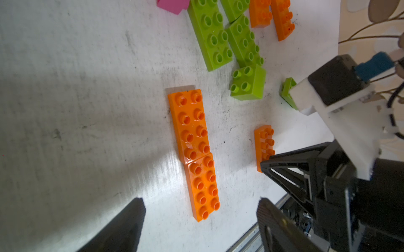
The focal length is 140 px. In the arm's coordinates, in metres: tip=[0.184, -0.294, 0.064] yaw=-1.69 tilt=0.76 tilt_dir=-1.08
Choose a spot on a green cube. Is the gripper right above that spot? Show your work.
Green cube: at (247, 85)
Where the gripper would land: (169, 179)
Error right in the image ≈ 0.079 m
Error up in the image ≈ 0.087 m
Image right, in the arm's axes = (cos(yaw), sin(yaw)) = (cos(-1.69), sin(-1.69)) = (-0.119, -0.993)
Image up, in the arm's axes = (-sin(yaw), cos(yaw)) = (0.993, -0.119)
Move = error right × image right + error up × image up = 0.079 × (-0.119, -0.993) + 0.087 × (0.993, -0.119) = (0.077, -0.089) m
Target = tip + move = (0.184, -0.294) + (0.077, -0.089) = (0.261, -0.383) m
Length of the move = √(0.077² + (-0.089)²) = 0.118 m
Lined up (within 0.02 m)? 0.118 ≥ 0.02, so no
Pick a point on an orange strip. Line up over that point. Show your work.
Orange strip: at (194, 152)
Where the gripper would land: (169, 179)
Error right in the image ≈ 0.019 m
Error up in the image ≈ 0.024 m
Image right, in the arm's axes = (cos(yaw), sin(yaw)) = (cos(-1.69), sin(-1.69)) = (-0.119, -0.993)
Image up, in the arm's axes = (-sin(yaw), cos(yaw)) = (0.993, -0.119)
Move = error right × image right + error up × image up = 0.019 × (-0.119, -0.993) + 0.024 × (0.993, -0.119) = (0.022, -0.022) m
Target = tip + move = (0.184, -0.294) + (0.022, -0.022) = (0.206, -0.316) m
Length of the move = √(0.022² + (-0.022)²) = 0.031 m
Already lined up (within 0.02 m)? 0.031 ≥ 0.02, so no
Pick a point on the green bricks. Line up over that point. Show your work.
Green bricks: at (210, 35)
Where the gripper would land: (169, 179)
Error right in the image ≈ 0.036 m
Error up in the image ≈ 0.128 m
Image right, in the arm's axes = (cos(yaw), sin(yaw)) = (cos(-1.69), sin(-1.69)) = (-0.119, -0.993)
Image up, in the arm's axes = (-sin(yaw), cos(yaw)) = (0.993, -0.119)
Move = error right × image right + error up × image up = 0.036 × (-0.119, -0.993) + 0.128 × (0.993, -0.119) = (0.123, -0.051) m
Target = tip + move = (0.184, -0.294) + (0.123, -0.051) = (0.307, -0.345) m
Length of the move = √(0.123² + (-0.051)²) = 0.133 m
Already lined up (within 0.02 m)? 0.133 ≥ 0.02, so no
